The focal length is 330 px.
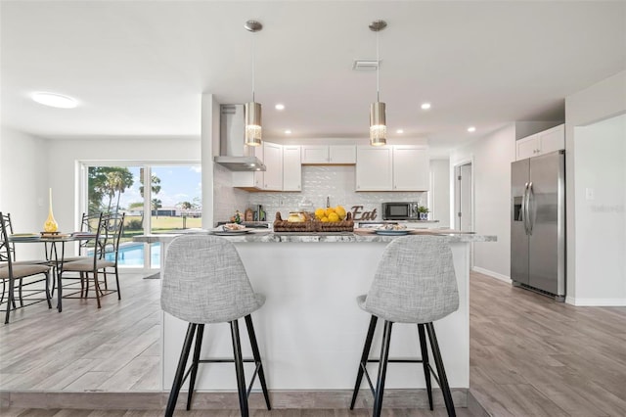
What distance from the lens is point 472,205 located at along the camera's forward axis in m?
6.15

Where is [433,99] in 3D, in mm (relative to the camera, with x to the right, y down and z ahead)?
(1427, -1288, 3945)

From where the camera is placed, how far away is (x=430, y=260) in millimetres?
1491

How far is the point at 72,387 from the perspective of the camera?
1984mm

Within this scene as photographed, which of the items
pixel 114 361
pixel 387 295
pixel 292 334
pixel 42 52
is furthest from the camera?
pixel 42 52

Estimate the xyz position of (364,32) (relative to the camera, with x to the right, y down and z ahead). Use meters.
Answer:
(0.38, -1.31, 2.49)

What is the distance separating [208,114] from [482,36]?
2.84 metres

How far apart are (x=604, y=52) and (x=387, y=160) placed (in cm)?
313

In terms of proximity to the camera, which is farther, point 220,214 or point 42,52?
point 220,214

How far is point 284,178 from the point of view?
5.64 meters

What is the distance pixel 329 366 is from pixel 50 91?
4.14 metres

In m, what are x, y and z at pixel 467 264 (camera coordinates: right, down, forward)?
(0.90, 0.33, 1.95)

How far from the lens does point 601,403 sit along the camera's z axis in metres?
1.82

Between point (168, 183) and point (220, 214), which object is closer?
point (220, 214)

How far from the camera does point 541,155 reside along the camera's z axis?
4.29 m

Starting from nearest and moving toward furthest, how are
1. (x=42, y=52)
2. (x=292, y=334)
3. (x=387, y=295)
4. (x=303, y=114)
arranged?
(x=387, y=295), (x=292, y=334), (x=42, y=52), (x=303, y=114)

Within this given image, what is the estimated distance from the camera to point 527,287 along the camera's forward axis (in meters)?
4.65

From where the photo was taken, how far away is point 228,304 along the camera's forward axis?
1503mm

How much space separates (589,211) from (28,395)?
5243mm

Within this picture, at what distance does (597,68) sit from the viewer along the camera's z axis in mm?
3143

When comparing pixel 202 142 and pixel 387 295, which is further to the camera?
pixel 202 142

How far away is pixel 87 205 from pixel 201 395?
558cm

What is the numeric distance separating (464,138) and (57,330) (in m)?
6.23
